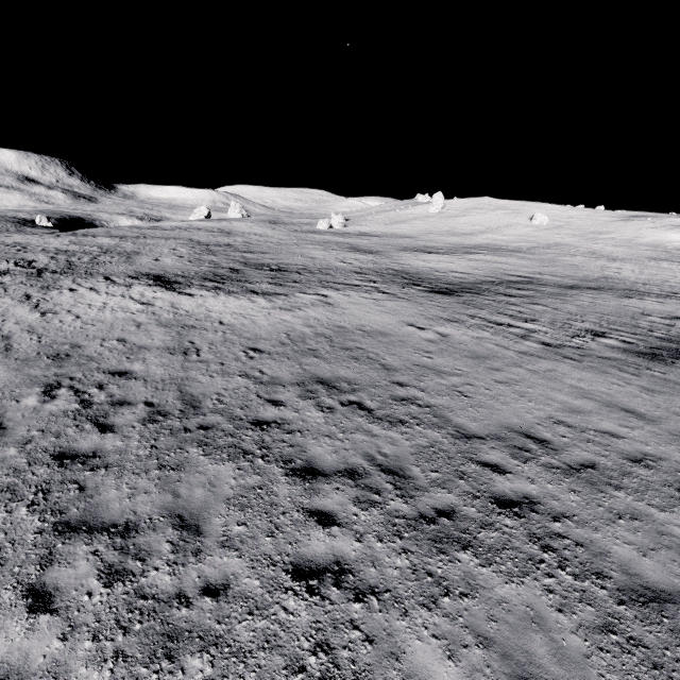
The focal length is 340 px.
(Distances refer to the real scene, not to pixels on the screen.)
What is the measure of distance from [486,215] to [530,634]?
8362 centimetres

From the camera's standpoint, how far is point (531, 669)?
4266mm

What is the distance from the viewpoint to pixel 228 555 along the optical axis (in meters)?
5.44

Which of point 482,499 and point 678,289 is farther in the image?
point 678,289

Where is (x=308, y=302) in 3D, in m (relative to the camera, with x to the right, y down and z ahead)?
(-1.88, -2.26, 20.38)

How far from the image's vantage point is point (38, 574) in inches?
197

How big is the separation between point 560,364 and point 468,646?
11.9 meters

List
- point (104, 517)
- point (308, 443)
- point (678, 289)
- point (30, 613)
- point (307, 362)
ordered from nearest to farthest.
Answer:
1. point (30, 613)
2. point (104, 517)
3. point (308, 443)
4. point (307, 362)
5. point (678, 289)

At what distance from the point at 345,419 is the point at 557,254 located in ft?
171

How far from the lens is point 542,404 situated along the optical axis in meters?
10.5

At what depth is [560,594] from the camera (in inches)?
203

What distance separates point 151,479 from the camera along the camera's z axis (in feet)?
22.4

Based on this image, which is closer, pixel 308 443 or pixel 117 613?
pixel 117 613

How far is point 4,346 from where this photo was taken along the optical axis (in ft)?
40.0

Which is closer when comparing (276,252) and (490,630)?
(490,630)

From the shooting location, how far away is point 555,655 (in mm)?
4426

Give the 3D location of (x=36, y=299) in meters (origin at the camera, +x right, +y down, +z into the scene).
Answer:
(-15.88, -2.14, 17.80)

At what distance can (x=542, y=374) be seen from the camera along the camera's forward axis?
41.2 ft

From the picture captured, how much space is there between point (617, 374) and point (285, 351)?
1276 centimetres

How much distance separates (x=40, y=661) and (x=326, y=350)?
1058cm

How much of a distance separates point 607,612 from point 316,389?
770 centimetres

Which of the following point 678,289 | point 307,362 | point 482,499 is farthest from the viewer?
point 678,289

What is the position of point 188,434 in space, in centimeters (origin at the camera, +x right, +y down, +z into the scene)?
(-366, 227, 821)
